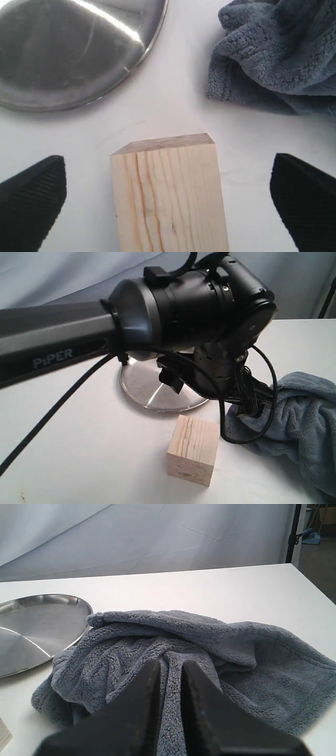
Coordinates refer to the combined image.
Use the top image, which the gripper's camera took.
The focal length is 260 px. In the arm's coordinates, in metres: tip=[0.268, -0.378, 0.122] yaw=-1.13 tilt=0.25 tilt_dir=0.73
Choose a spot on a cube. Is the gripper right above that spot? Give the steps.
Cube: pixel (170, 205)
Where the gripper would land: (176, 147)
Error right in the picture ≈ -0.003 m
Error up in the picture ≈ -0.039 m
Picture right, in the arm's axes = (cos(yaw), sin(yaw)) = (cos(-1.13), sin(-1.13)) = (0.427, -0.904)
Picture up, in the arm's axes = (-sin(yaw), cos(yaw)) = (0.904, 0.427)
Move = error right · picture right + error up · picture up = -0.003 · (0.427, -0.904) + (-0.039) · (0.904, 0.427) = (-0.037, -0.014) m
Target = tip + move = (0.268, -0.378) + (-0.037, -0.014) = (0.231, -0.392) m
Length of the move = √((-0.037)² + (-0.014)²) = 0.040 m
Lined up (within 0.02 m)? 0.040 ≥ 0.02, so no
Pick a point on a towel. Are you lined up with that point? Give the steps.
Towel: pixel (278, 52)
Where the gripper would land: (176, 147)
Error right in the picture ≈ 0.074 m
Error up in the picture ≈ 0.069 m
Picture right, in the arm's axes = (cos(yaw), sin(yaw)) = (cos(-1.13), sin(-1.13)) = (0.427, -0.904)
Picture up, in the arm's axes = (-sin(yaw), cos(yaw)) = (0.904, 0.427)
Move = error right · picture right + error up · picture up = 0.074 · (0.427, -0.904) + 0.069 · (0.904, 0.427) = (0.094, -0.037) m
Target = tip + move = (0.268, -0.378) + (0.094, -0.037) = (0.362, -0.415) m
Length of the move = √(0.094² + (-0.037)²) = 0.101 m
Lined up (within 0.02 m)? 0.101 ≥ 0.02, so no
